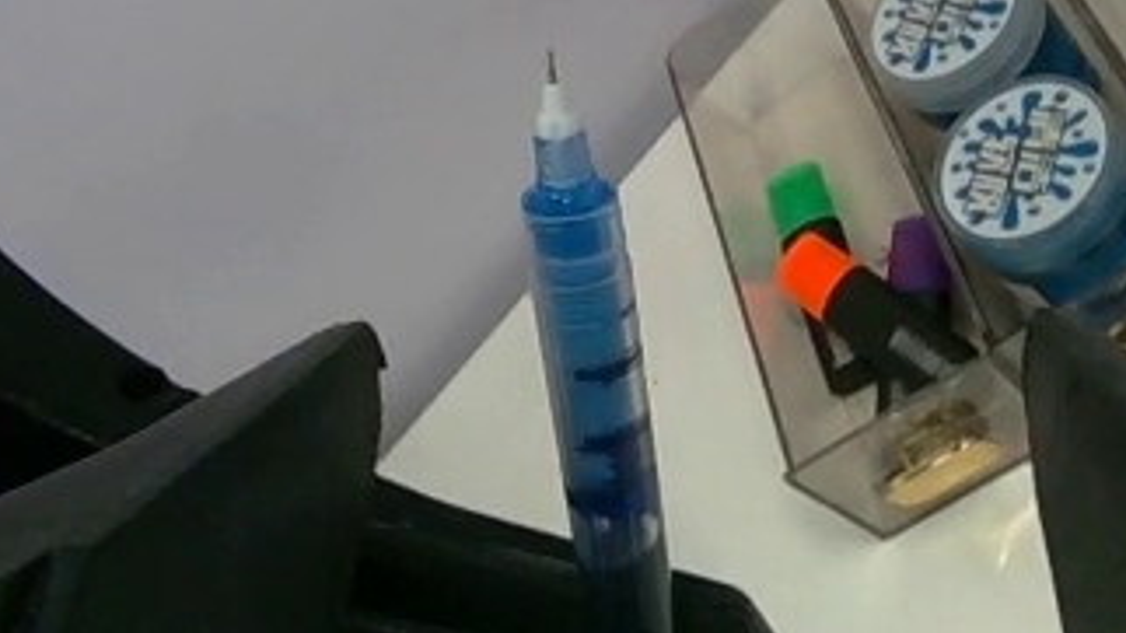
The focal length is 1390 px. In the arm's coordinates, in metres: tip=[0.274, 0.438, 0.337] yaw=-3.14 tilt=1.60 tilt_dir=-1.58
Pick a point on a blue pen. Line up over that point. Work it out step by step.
Blue pen: at (582, 278)
Spot straight below the gripper: (699, 352)
Offset right in the image ≈ 0.002 m
Offset up in the image ≈ -0.005 m (measured in the arm's xy plane; from this camera angle, the point appears above the landing spot)
Image right, in the arm's axes = (cos(yaw), sin(yaw)) = (cos(-3.14), sin(-3.14)) = (-1.000, -0.002)
Image up, in the arm's axes = (-sin(yaw), cos(yaw)) = (0.002, -1.000)
Move = offset right * image right + offset up * image up = 0.002 * (-1.000, -0.002) + (-0.005) * (0.002, -1.000) = (-0.002, 0.005) m
New position = tip + move = (0.274, 0.438) + (-0.002, 0.005) = (0.272, 0.443) m
Distance to move = sqrt((-0.002)^2 + 0.005^2) = 0.005 m
Lined up before the move (within 0.02 m)? 0.005 < 0.02, so yes
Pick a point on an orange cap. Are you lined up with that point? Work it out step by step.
Orange cap: at (816, 267)
Spot straight below the gripper: (699, 352)
Offset right in the image ≈ -0.136 m (measured in the arm's xy plane; from this camera angle, the point appears right of the landing spot)
Offset up in the image ≈ 0.236 m
Image right, in the arm's axes = (cos(yaw), sin(yaw)) = (cos(-3.14), sin(-3.14)) = (-1.000, -0.002)
Image up, in the arm's axes = (-sin(yaw), cos(yaw)) = (0.002, -1.000)
Move = offset right * image right + offset up * image up = -0.136 * (-1.000, -0.002) + 0.236 * (0.002, -1.000) = (0.136, -0.236) m
New position = tip + move = (0.274, 0.438) + (0.136, -0.236) = (0.410, 0.202) m
Distance to move = sqrt(0.136^2 + (-0.236)^2) = 0.272 m
Lined up (within 0.02 m)? 0.272 >= 0.02, so no
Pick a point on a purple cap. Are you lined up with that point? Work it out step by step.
Purple cap: at (907, 278)
Spot straight below the gripper: (699, 352)
Offset right in the image ≈ -0.103 m (measured in the arm's xy plane; from this camera angle, the point appears right of the landing spot)
Offset up in the image ≈ 0.224 m
Image right, in the arm's axes = (cos(yaw), sin(yaw)) = (cos(-3.14), sin(-3.14)) = (-1.000, -0.002)
Image up, in the arm's axes = (-sin(yaw), cos(yaw)) = (0.002, -1.000)
Move = offset right * image right + offset up * image up = -0.103 * (-1.000, -0.002) + 0.224 * (0.002, -1.000) = (0.103, -0.224) m
New position = tip + move = (0.274, 0.438) + (0.103, -0.224) = (0.377, 0.214) m
Distance to move = sqrt(0.103^2 + (-0.224)^2) = 0.247 m
Lined up (within 0.02 m)? 0.247 >= 0.02, so no
